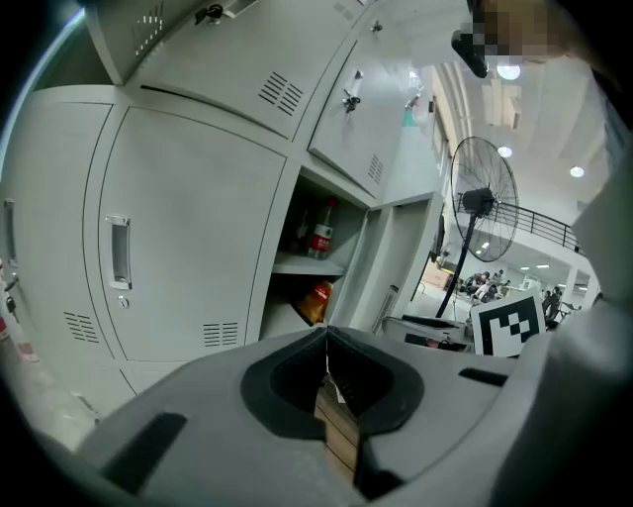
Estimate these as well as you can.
Operator: Distance from camera: which is greater, the spot at pixel <422, 250> or the spot at pixel <242, 298>?
Robot: The spot at pixel <242, 298>.
Operator: Distance from camera: which is greater, the spot at pixel <365, 221> or the spot at pixel <273, 152>?
Robot: The spot at pixel <365, 221>.
Operator: Distance from camera: which is greater, the spot at pixel <343, 164> or the spot at pixel <249, 160>?
Robot: The spot at pixel <343, 164>.
Operator: How far does the spot at pixel <343, 164> sit from the spot at pixel <242, 298> (millimetres)?
Robot: 330 millimetres.
Operator: Find the depth of the spot at pixel <240, 320>. (Unit: millimetres)
Robot: 260 millimetres.
Operator: The spot at pixel <249, 160> from the spot at pixel <365, 221>, distance (millimetres)?
Robot: 329 millimetres.
Operator: How far is the spot at pixel <273, 152> located from the spot at pixel <240, 320> (millimetres)?
Robot: 309 millimetres.
